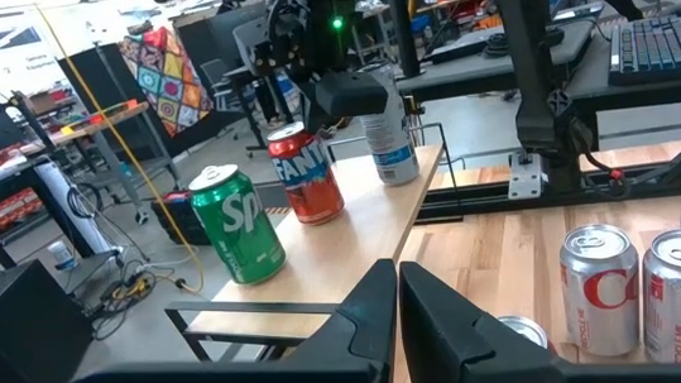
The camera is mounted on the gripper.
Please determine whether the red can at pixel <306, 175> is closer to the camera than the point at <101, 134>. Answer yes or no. yes
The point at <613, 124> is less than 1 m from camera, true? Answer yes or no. no
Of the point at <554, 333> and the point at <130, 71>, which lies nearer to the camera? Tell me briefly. It's the point at <554, 333>.
